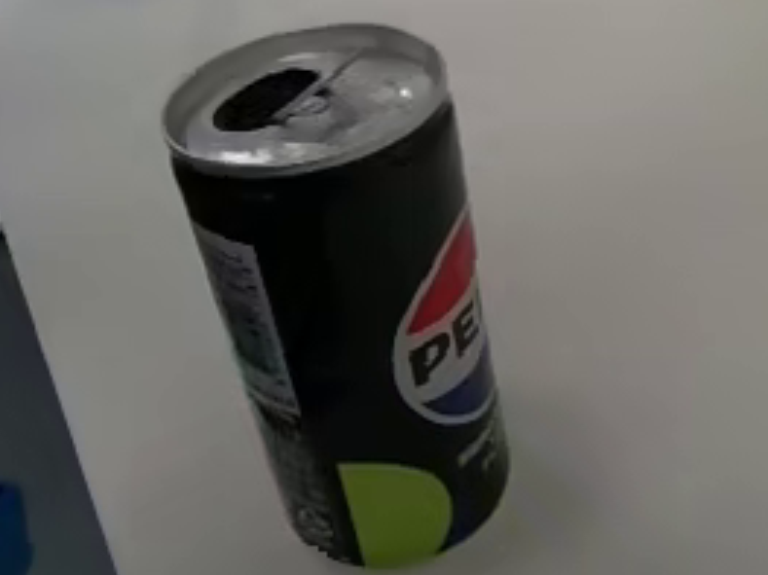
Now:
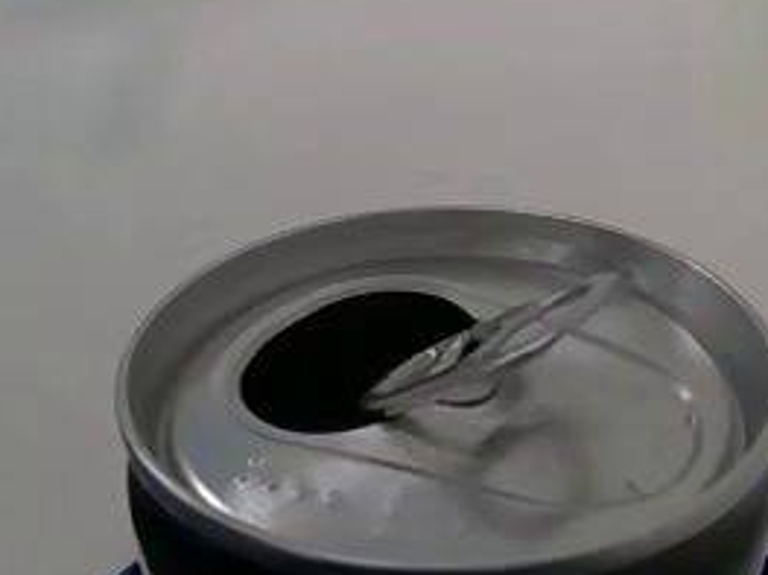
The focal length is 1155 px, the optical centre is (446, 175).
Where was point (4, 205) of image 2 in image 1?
[122, 104]
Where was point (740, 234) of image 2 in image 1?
[632, 96]
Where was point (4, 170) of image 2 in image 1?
[120, 83]
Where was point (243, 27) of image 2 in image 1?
out of view
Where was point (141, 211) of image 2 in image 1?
hidden
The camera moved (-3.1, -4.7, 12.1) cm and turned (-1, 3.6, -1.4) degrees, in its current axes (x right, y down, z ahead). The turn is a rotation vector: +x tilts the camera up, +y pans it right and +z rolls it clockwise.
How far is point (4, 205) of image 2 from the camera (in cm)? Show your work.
Match in image 1: (122, 104)
Lens distortion: small
Without the rotation = (122, 104) rotated by (1, -3.6, 1.4) degrees = (44, 73)
Shift in y = 73 - 205 = -132 px
Pixels from centre = 73 - 175 = -102 px
Depth = (focal length · move down - pixels from centre · move ahead) / shift = (1155 · (-4.7) - (-102) · 12.1) / (-132) = (-5428.5 - (-1234.2)) / (-132) = -4194.3 / (-132) = 31.8 cm
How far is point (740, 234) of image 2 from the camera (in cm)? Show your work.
Match in image 1: (632, 96)
Lens distortion: small
Without the rotation = (632, 96) rotated by (1, -3.6, 1.4) degrees = (560, 80)
Shift in x = 560 - 740 = -180 px
Pixels from centre = 560 - 446 = 114 px
Depth = (focal length · move right - pixels from centre · move ahead) / shift = (1155 · (-3.1) - 114 · 12.1) / (-180) = (-3580.5 - 1379.4) / (-180) = -4959.9 / (-180) = 27.6 cm
